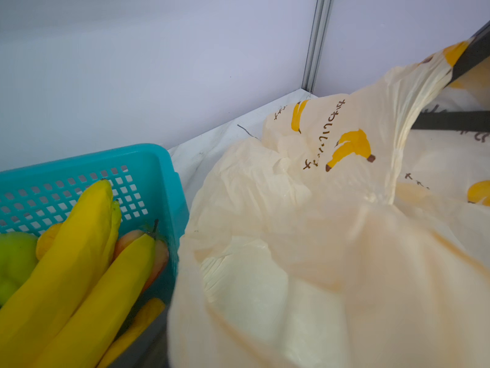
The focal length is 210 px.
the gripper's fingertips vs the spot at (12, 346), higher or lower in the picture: higher
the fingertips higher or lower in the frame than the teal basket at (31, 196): lower
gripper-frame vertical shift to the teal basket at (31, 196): down by 1.1 in
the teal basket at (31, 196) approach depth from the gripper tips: 5.5 in
